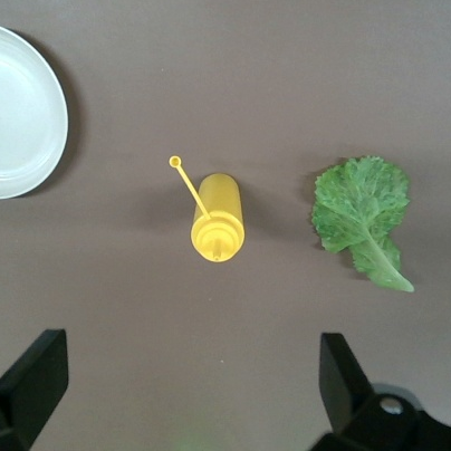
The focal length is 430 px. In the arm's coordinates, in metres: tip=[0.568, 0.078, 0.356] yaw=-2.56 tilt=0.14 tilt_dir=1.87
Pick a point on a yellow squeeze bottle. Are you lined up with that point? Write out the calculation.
Yellow squeeze bottle: at (217, 222)
Going straight down, the gripper lands at: (225, 161)
Error right in the image ≈ -0.003 m
Error up in the image ≈ -0.026 m
Image right, in the arm's axes = (cos(yaw), sin(yaw)) = (cos(-2.56), sin(-2.56)) = (-0.836, -0.549)
Image up, in the arm's axes = (-sin(yaw), cos(yaw)) = (0.549, -0.836)
Move = error right × image right + error up × image up = -0.003 × (-0.836, -0.549) + (-0.026) × (0.549, -0.836) = (-0.012, 0.023) m
Goal = tip + move = (0.568, 0.078) + (-0.012, 0.023) = (0.556, 0.101) m
Distance to move = √((-0.012)² + 0.023²) = 0.026 m
Lined up (within 0.02 m)? 0.026 ≥ 0.02, so no
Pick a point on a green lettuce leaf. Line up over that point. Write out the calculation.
Green lettuce leaf: at (363, 211)
Going straight down, the gripper lands at: (225, 161)
Error right in the image ≈ 0.160 m
Error up in the image ≈ -0.056 m
Image right, in the arm's axes = (cos(yaw), sin(yaw)) = (cos(-2.56), sin(-2.56)) = (-0.836, -0.549)
Image up, in the arm's axes = (-sin(yaw), cos(yaw)) = (0.549, -0.836)
Move = error right × image right + error up × image up = 0.160 × (-0.836, -0.549) + (-0.056) × (0.549, -0.836) = (-0.165, -0.041) m
Goal = tip + move = (0.568, 0.078) + (-0.165, -0.041) = (0.403, 0.037) m
Distance to move = √((-0.165)² + (-0.041)²) = 0.170 m
Already lined up (within 0.02 m)? 0.170 ≥ 0.02, so no
